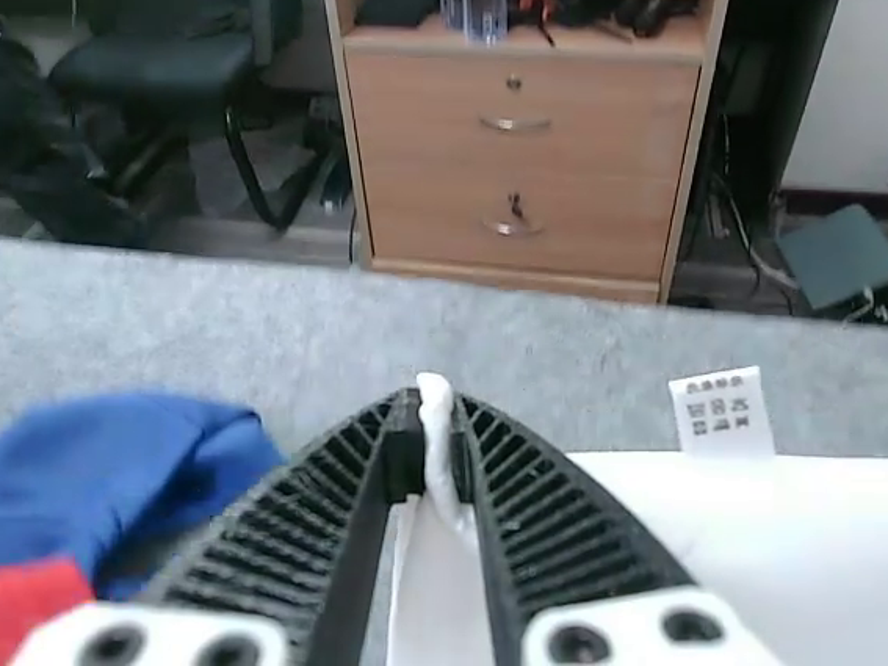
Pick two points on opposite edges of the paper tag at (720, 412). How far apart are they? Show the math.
Physical span ≈ 1.7 cm
Edge pixels: (713, 373), (729, 455)
Apparent span = √((729 - 713)² + (455 - 373)²) = 84 px
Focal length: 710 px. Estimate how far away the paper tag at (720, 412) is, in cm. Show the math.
Depth = focal length · physical span / apparent span = 710 · 1.7 / 84 = 14.4 cm
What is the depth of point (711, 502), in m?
0.140
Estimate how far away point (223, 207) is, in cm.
166.3
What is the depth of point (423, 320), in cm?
39.1
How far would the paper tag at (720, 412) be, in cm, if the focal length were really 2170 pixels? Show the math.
Depth = focal length · physical span / apparent span = 2170 · 1.7 / 84 = 43.9 cm
